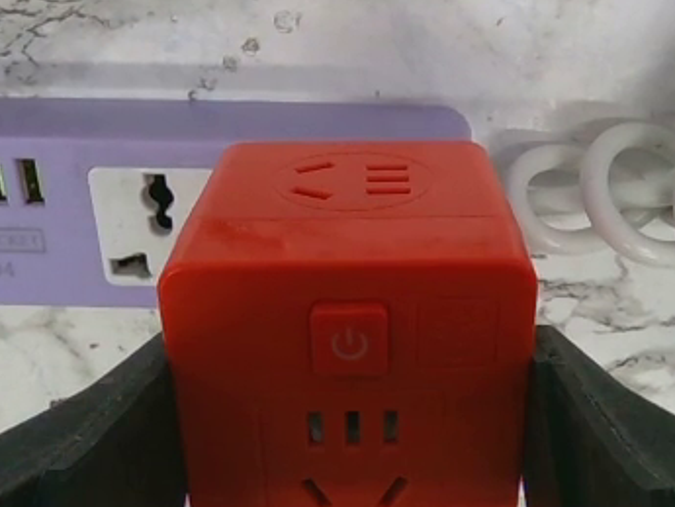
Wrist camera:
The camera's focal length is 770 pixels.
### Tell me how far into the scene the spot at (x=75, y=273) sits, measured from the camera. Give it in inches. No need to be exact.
8 inches.

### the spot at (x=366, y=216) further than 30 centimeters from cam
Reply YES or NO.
NO.

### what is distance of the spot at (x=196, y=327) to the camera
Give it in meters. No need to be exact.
0.12 meters.

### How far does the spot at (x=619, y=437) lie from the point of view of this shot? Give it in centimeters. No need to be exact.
9 centimeters.

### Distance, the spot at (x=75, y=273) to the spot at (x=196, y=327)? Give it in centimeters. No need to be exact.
10 centimeters.

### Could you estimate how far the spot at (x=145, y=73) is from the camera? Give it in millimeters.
215 millimeters.

